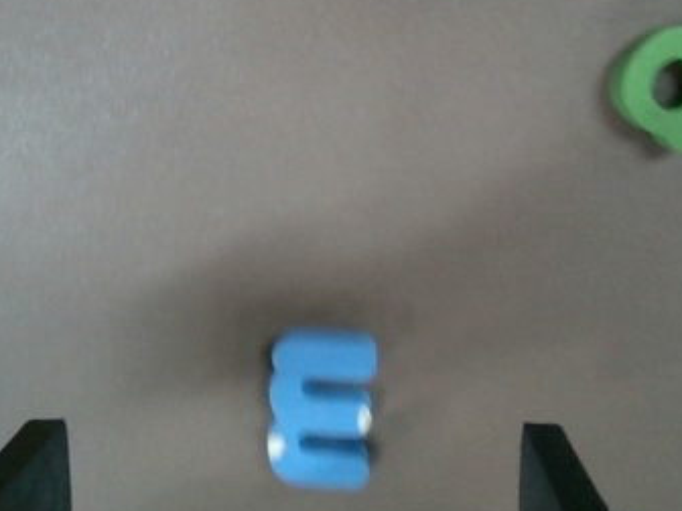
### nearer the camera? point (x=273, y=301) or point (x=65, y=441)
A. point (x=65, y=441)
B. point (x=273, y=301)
A. point (x=65, y=441)

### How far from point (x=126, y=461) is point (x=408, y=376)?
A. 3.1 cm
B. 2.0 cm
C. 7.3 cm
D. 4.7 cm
C. 7.3 cm

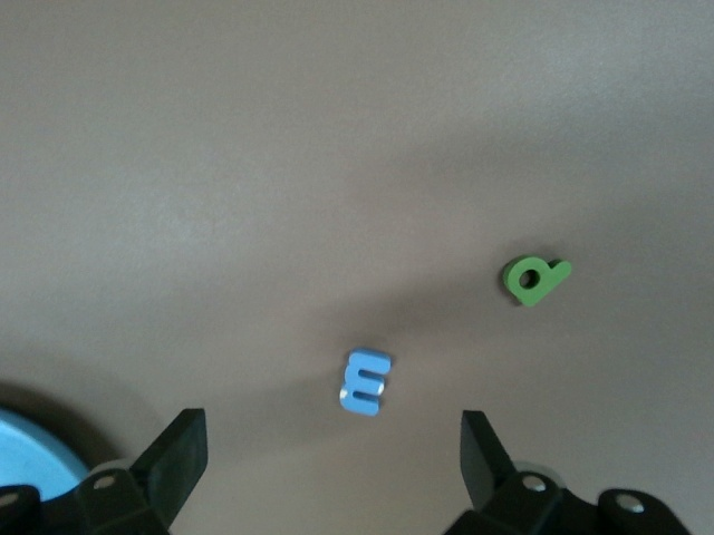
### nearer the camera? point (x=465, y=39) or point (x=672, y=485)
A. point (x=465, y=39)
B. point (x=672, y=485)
A. point (x=465, y=39)

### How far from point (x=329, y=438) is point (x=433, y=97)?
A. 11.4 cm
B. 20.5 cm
B. 20.5 cm

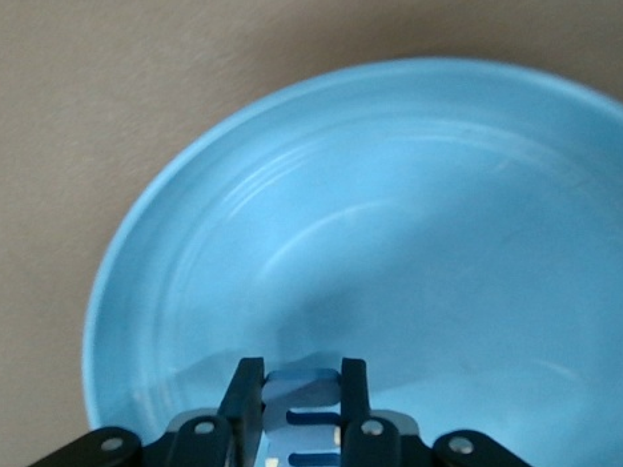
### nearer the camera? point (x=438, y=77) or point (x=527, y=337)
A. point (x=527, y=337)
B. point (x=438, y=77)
B. point (x=438, y=77)

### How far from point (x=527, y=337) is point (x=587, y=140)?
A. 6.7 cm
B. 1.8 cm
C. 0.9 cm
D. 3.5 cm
A. 6.7 cm

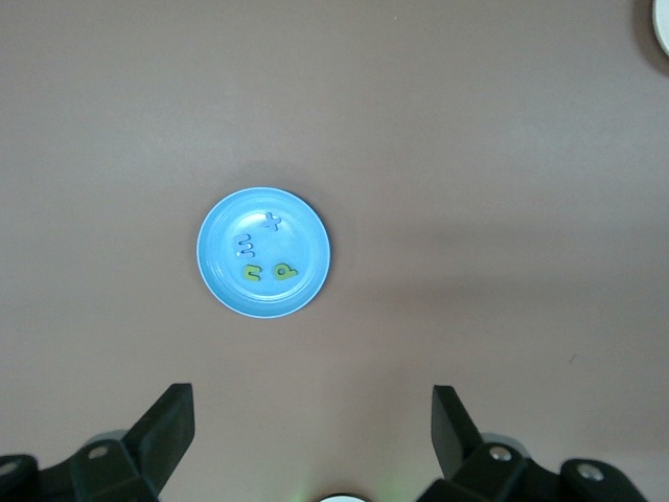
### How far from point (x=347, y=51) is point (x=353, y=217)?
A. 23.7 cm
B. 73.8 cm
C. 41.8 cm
A. 23.7 cm

